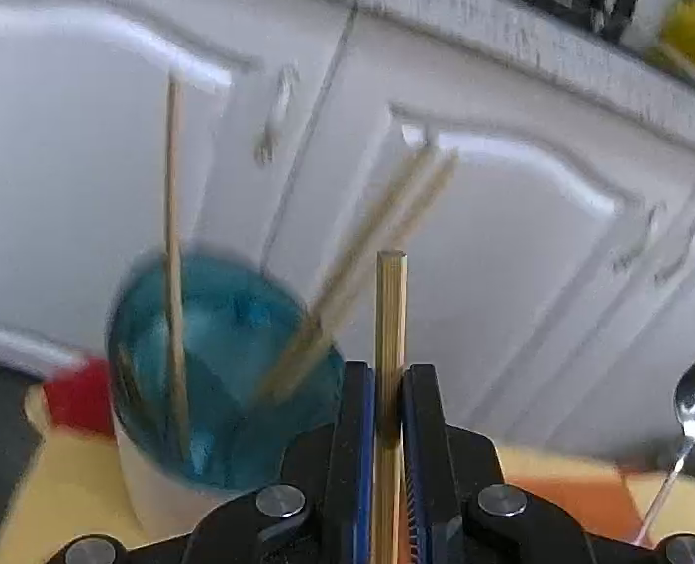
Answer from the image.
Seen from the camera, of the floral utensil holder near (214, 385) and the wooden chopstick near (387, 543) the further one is the floral utensil holder.
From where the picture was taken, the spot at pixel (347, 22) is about 520 millimeters away.
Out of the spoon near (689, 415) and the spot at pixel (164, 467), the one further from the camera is the spoon near (689, 415).
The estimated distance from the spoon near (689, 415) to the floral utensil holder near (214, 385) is 249 millimeters.
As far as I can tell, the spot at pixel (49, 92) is 559 millimeters from the camera.
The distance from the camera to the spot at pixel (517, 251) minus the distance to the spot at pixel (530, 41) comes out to 190 millimeters.
